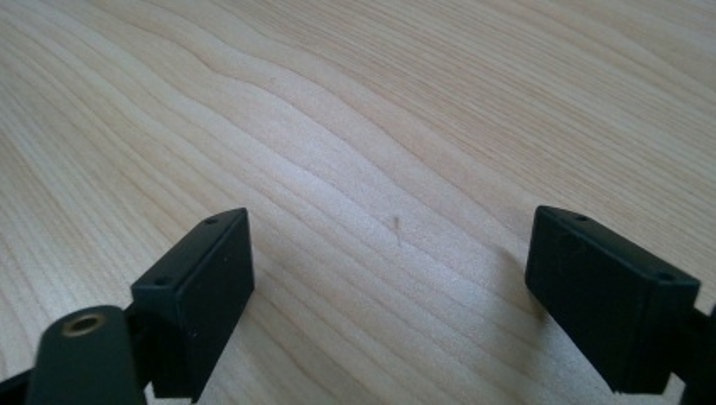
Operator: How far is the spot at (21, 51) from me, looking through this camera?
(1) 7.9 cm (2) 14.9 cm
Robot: (2) 14.9 cm
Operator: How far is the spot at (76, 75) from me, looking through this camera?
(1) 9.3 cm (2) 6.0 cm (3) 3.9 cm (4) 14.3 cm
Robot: (4) 14.3 cm
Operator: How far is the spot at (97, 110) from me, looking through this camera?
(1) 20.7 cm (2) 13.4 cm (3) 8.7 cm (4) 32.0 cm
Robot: (2) 13.4 cm
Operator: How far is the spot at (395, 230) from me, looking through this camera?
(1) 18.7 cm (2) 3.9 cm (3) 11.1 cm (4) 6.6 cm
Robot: (3) 11.1 cm
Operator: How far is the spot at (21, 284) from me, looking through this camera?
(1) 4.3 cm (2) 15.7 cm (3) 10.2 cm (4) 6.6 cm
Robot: (3) 10.2 cm
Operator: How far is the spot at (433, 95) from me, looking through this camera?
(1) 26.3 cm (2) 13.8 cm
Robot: (2) 13.8 cm
